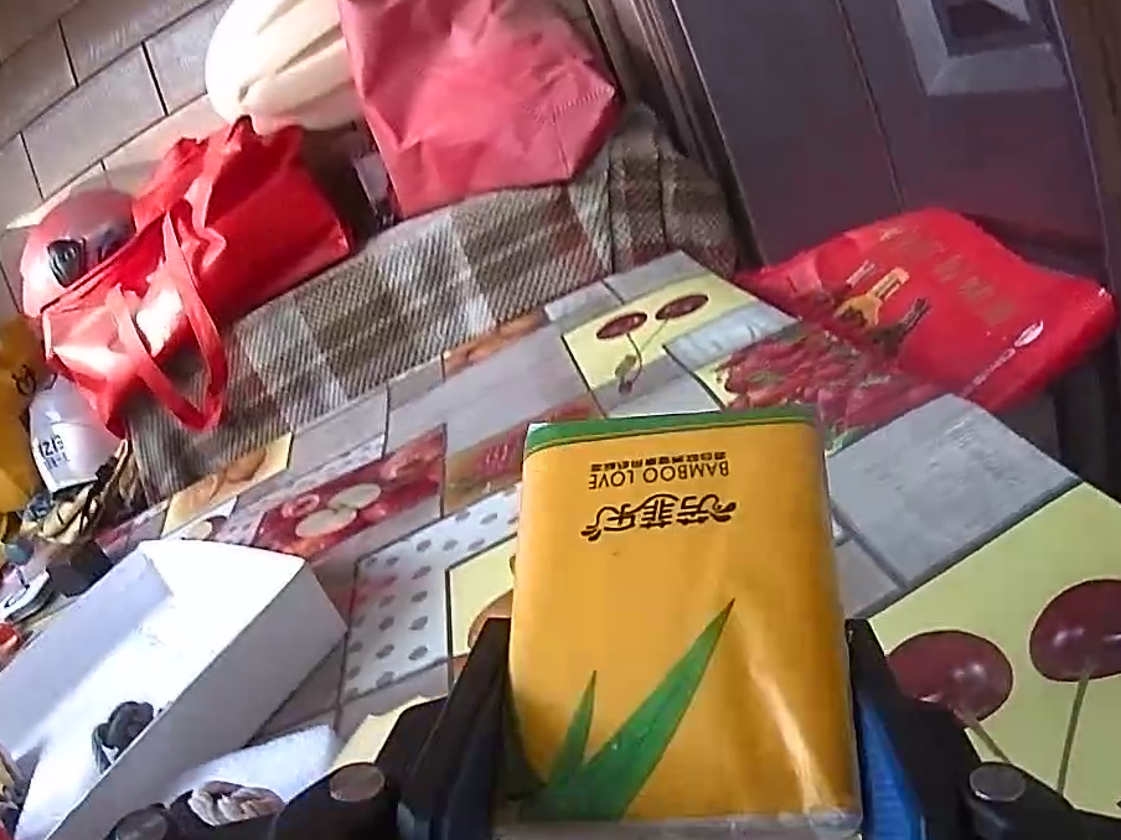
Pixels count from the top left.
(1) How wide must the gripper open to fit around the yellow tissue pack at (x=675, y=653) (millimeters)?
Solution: 47 millimeters
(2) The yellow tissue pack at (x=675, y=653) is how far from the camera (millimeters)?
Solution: 99 millimeters
